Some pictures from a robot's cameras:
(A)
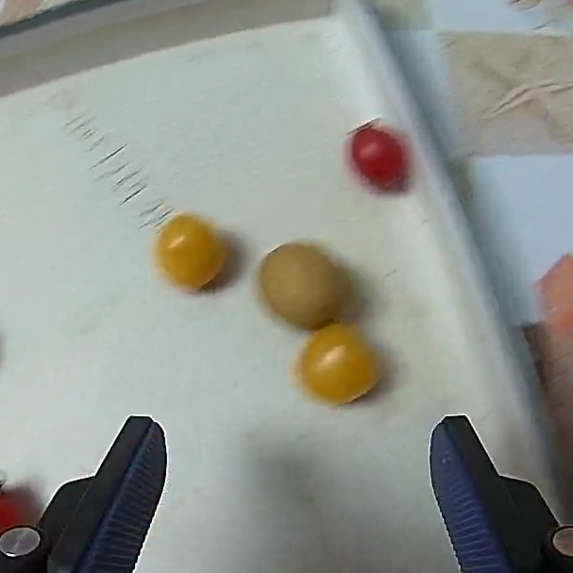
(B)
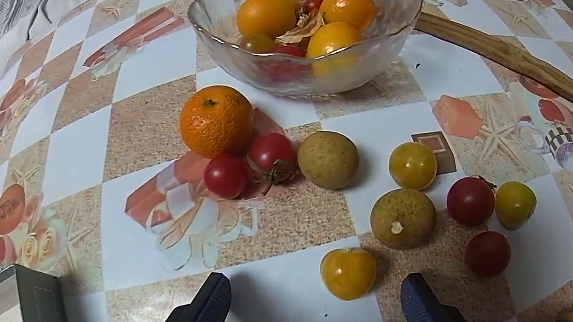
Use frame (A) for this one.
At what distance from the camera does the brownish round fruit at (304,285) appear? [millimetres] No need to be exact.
155
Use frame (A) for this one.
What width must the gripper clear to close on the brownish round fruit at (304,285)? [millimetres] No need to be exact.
26
